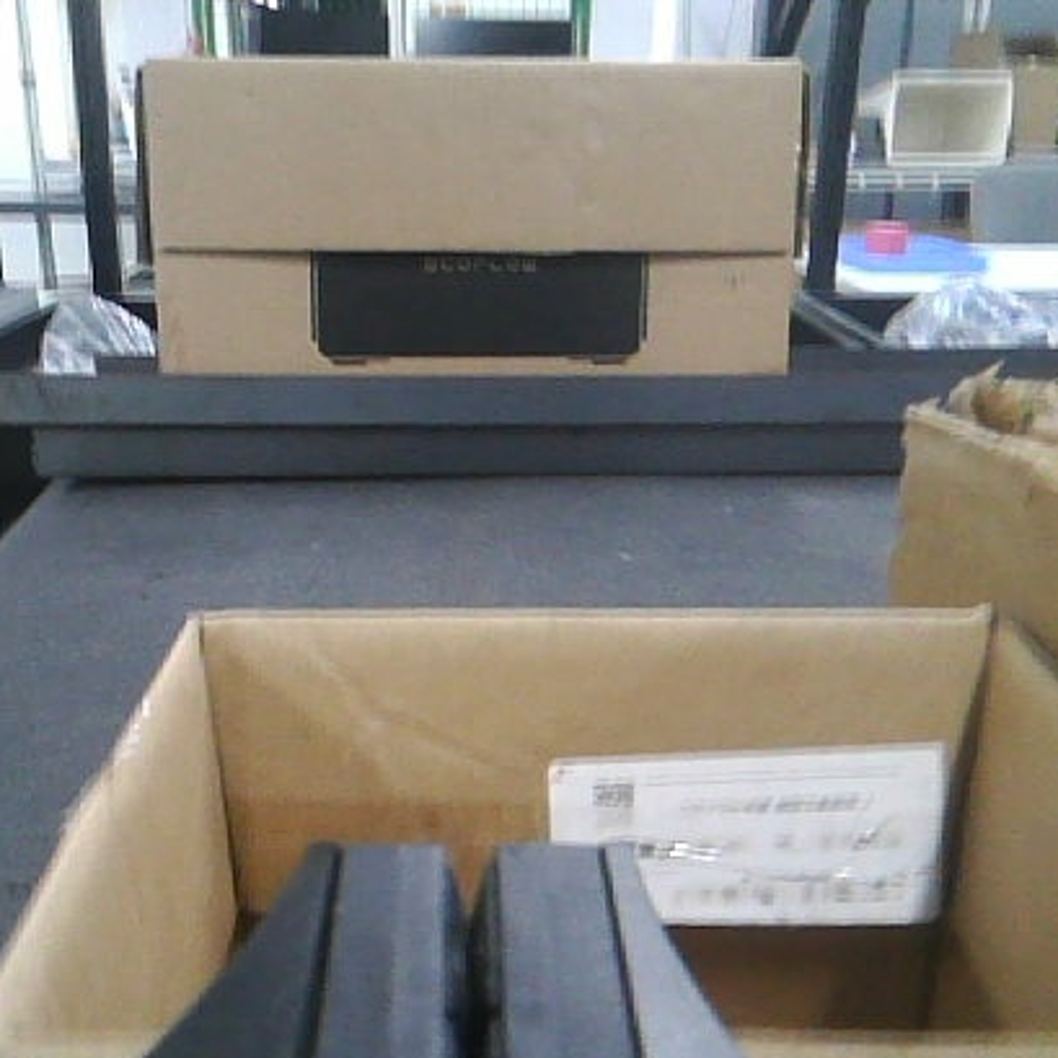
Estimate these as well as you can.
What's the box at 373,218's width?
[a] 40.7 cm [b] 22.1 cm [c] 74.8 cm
b
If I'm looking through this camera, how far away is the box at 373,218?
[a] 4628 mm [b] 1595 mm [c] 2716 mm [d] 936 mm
d
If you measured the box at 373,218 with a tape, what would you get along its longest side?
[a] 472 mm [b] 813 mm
a
